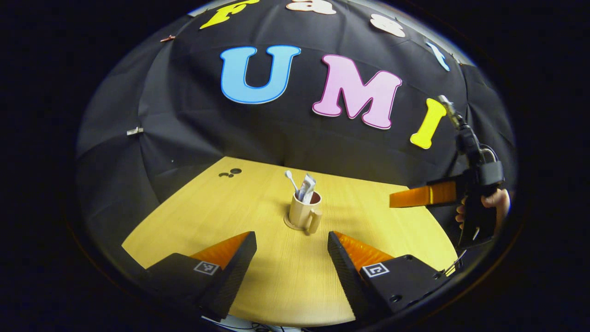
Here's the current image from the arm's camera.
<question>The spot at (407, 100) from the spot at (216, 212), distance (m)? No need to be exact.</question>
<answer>0.92 meters</answer>
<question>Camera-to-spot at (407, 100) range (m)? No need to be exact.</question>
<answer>0.46 meters</answer>
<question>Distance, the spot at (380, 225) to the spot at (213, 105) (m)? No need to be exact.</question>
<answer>0.89 meters</answer>
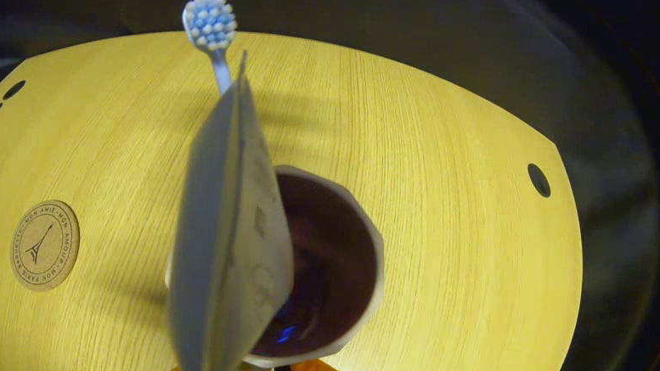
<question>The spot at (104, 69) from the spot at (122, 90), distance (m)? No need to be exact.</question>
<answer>0.08 meters</answer>
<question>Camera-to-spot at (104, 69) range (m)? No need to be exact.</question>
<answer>0.24 meters</answer>
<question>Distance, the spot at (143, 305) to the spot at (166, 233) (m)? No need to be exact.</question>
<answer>0.06 meters</answer>
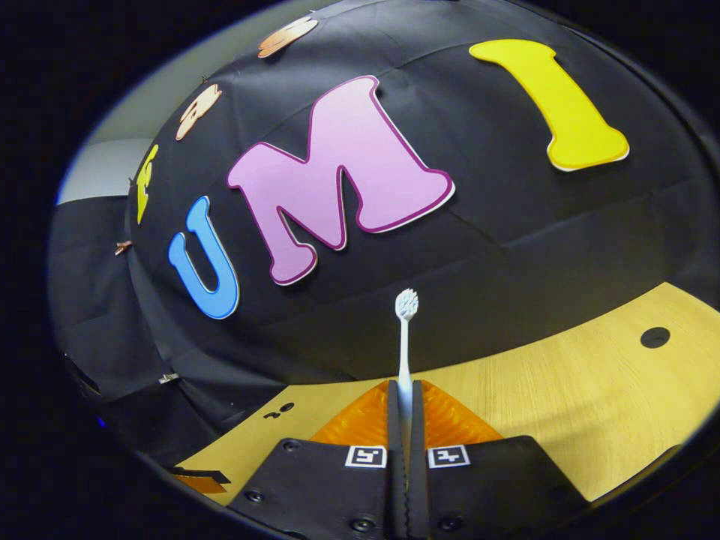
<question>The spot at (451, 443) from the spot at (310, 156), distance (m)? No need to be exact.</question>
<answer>0.41 meters</answer>
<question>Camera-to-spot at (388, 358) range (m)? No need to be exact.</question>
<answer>0.45 meters</answer>
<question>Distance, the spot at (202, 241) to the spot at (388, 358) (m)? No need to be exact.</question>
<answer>0.53 meters</answer>
